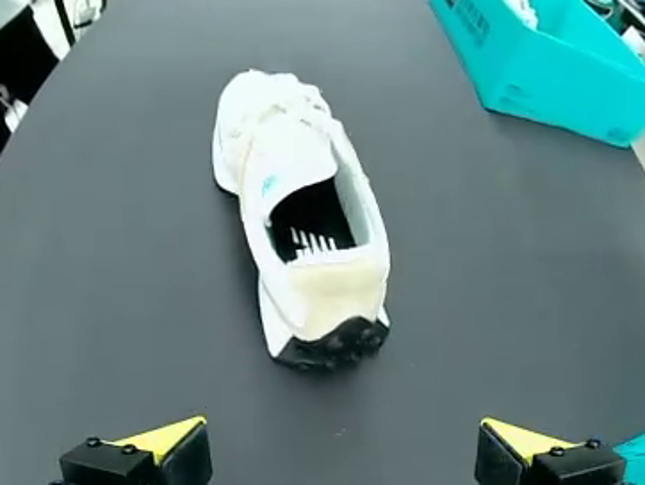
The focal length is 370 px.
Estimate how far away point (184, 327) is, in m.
0.274
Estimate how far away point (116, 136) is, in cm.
34.3
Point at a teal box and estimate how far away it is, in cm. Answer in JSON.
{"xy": [567, 73], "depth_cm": 35.6}
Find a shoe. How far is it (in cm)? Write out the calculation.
Location: (287, 161)
Edges: (247, 234), (373, 194)
Span in the image = √((373 - 247)² + (234 - 194)²) = 132 px
Physical span ≈ 8.1 cm
Depth = focal length · physical span / span in the image = 370 · 8.1 / 132 = 22.7 cm
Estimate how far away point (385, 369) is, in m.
0.282
